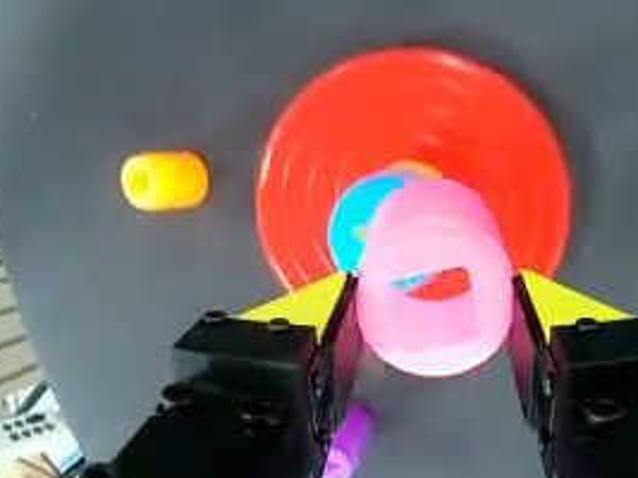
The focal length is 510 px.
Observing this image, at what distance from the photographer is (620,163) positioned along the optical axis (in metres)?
0.245

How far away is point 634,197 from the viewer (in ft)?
0.805

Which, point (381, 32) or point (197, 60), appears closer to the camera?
point (381, 32)

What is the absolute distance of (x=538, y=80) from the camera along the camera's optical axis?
250 millimetres

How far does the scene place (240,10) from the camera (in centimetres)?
29.1

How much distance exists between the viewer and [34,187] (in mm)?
359

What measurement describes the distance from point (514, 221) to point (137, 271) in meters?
0.246

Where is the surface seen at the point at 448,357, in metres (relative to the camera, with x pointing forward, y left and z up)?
(0.104, -0.026, -0.026)

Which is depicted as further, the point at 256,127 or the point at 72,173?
the point at 72,173

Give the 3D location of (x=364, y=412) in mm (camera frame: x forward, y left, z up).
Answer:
(307, -22, -110)

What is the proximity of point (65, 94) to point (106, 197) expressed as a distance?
8.4 cm

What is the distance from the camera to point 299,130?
0.887ft

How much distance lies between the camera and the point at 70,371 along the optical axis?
37.5 cm

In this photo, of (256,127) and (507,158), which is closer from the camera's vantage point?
(507,158)

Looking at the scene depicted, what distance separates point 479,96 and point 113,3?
0.264 metres

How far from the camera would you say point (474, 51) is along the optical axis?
257 mm

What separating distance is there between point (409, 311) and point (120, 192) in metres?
0.281
